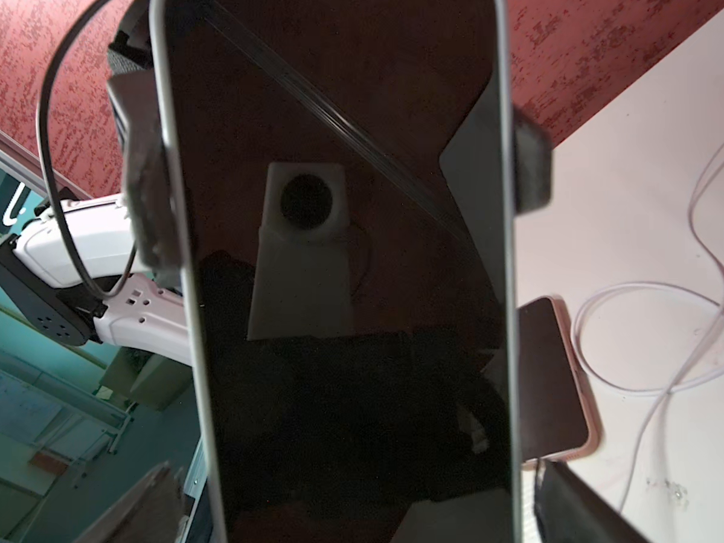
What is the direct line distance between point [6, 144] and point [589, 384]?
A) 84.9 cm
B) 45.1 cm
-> A
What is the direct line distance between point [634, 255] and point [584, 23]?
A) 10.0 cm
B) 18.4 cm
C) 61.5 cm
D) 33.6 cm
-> D
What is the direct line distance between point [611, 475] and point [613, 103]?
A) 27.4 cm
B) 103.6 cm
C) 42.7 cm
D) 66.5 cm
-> C
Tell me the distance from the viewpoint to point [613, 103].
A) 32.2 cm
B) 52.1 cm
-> B
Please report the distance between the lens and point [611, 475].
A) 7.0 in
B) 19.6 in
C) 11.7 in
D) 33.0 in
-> C
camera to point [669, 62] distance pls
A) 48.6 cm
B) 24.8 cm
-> A
